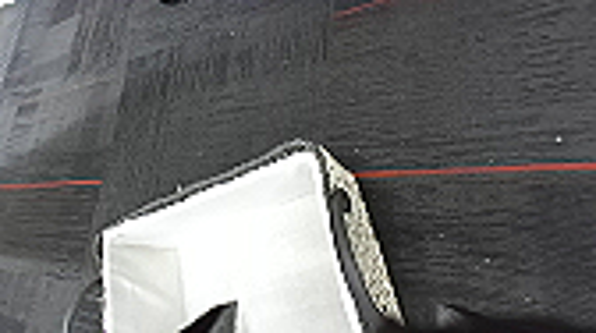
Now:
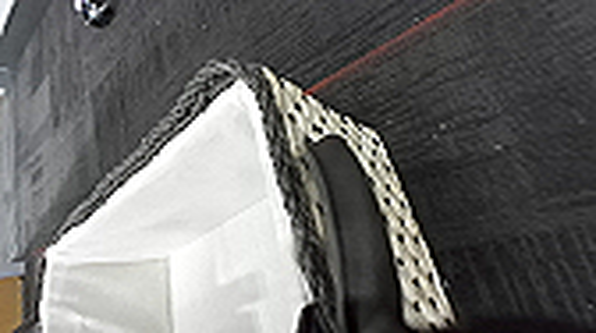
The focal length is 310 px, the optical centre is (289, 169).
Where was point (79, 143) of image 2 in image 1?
[96, 101]
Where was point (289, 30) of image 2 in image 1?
[370, 111]
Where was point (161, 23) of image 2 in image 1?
[236, 35]
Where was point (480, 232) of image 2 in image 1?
out of view
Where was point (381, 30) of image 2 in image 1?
[457, 155]
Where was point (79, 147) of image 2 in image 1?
[95, 105]
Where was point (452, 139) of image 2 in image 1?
[490, 275]
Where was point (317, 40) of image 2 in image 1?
[395, 134]
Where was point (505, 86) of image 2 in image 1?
[547, 253]
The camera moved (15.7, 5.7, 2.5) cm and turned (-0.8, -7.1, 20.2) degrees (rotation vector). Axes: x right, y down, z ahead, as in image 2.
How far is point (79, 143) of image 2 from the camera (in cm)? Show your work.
In image 1: (96, 101)
Lens distortion: small
Without the rotation = (96, 101) rotated by (0.8, 7.1, -20.2) degrees = (134, 161)
Parallax in x = 134 - 79 = 55 px
Pixels from centre = 134 - 289 = -155 px
Depth = (focal length * move right - pixels from centre * move ahead) / parallax = (310 * 15.7 - (-155) * 2.5) / 55 = (4867 - (-387.5)) / 55 = 5254.5 / 55 = 95.5 cm
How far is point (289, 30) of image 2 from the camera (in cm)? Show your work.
In image 1: (370, 111)
Lens distortion: small
Without the rotation = (370, 111) rotated by (0.8, 7.1, -20.2) degrees = (385, 72)
Parallax in x = 385 - 289 = 96 px
Pixels from centre = 385 - 289 = 96 px
Depth = (focal length * move right - pixels from centre * move ahead) / parallax = (310 * 15.7 - 96 * 2.5) / 96 = (4867 - 240) / 96 = 4627 / 96 = 48.2 cm
